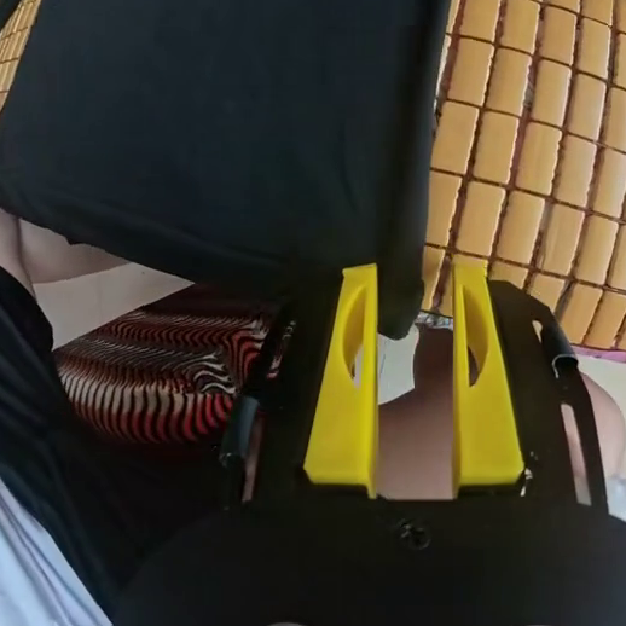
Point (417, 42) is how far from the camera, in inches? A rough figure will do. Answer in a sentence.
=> The camera sees point (417, 42) at a depth of 5 inches.
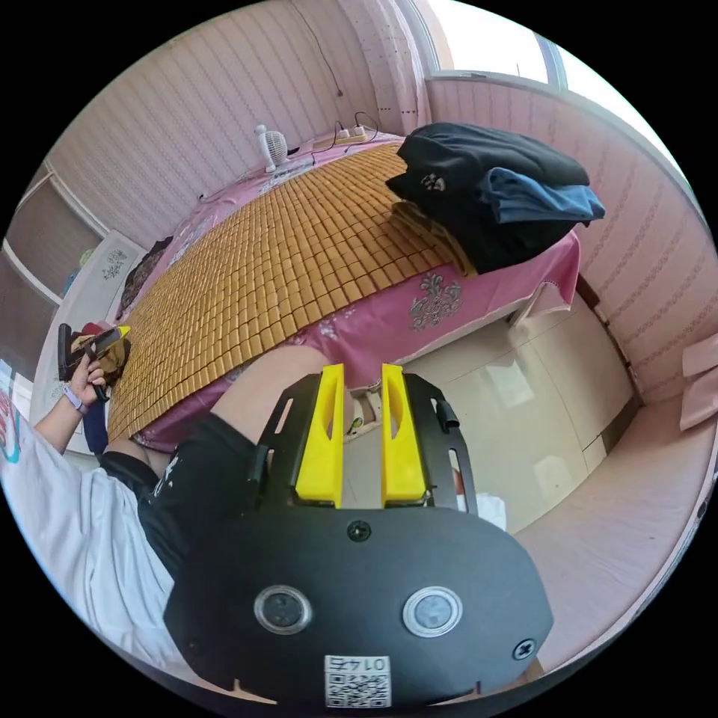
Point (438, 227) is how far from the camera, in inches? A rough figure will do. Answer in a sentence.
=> The camera sees point (438, 227) at a depth of 10 inches.
